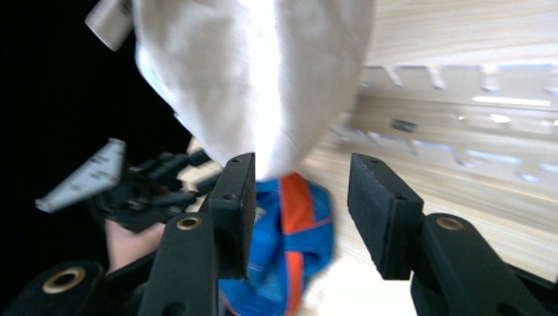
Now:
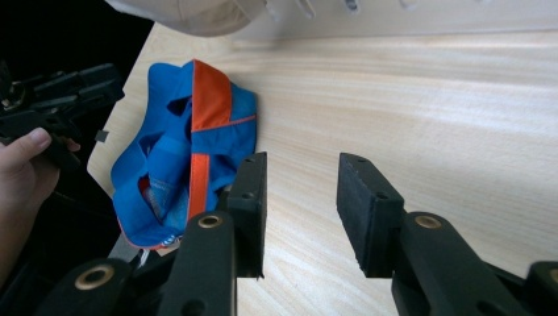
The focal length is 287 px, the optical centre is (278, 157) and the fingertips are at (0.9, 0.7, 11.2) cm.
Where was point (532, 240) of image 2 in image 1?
out of view
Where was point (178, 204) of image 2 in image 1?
[267, 279]
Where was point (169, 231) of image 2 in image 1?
[263, 301]
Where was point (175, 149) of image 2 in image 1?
[266, 240]
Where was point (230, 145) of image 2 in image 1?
[316, 242]
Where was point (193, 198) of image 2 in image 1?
[291, 285]
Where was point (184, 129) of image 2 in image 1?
[273, 225]
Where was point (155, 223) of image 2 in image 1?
[249, 292]
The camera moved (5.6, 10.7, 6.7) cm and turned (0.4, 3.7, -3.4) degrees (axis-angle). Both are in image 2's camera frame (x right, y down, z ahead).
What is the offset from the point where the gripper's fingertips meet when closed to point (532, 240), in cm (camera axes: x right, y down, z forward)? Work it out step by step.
Match in image 1: out of view, so can't triangulate
Depth by eye ≈ 12.8 cm
Right of the camera = (x - centre x) · depth / focal length = (532 - 278) · 12.8 / 287 = 11.3 cm
Down from the camera = (y - centre y) · depth / focal length = (240 - 157) · 12.8 / 287 = 3.7 cm
Offset = (right, down, depth) - fingertips = (11.3, 3.7, 12.8) - (0.9, 0.7, 11.2) = (10.4, 3.0, 1.6) cm
Is that point where the fingertips would close? no
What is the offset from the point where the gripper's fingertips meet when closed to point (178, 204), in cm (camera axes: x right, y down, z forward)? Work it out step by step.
Match in image 1: (267, 279)
Lens distortion: small
Corrected for the turn = (267, 279) rotated by (-0.4, -3.7, 3.4) degrees = (241, 281)
Disparity in y = 281 - 204 = 77 px
Pixels from centre = 281 - 157 = 124 px
Depth = (focal length · move down - pixels from centre · move ahead) / disparity = (287 · 10.7 - 124 · 6.7) / 77 = (3070.9 - 830.8) / 77 = 2240.1 / 77 = 29.1 cm
Right of the camera = (x - centre x) · depth / focal length = (178 - 278) · 29.1 / 287 = -10.1 cm
Down from the camera = (y - centre y) · depth / focal length = (204 - 157) · 29.1 / 287 = 4.8 cm
Offset = (right, down, depth) - fingertips = (-10.1, 4.8, 29.1) - (0.9, 0.7, 11.2) = (-11.0, 4.1, 17.9) cm
Is that point where the fingertips would close? no
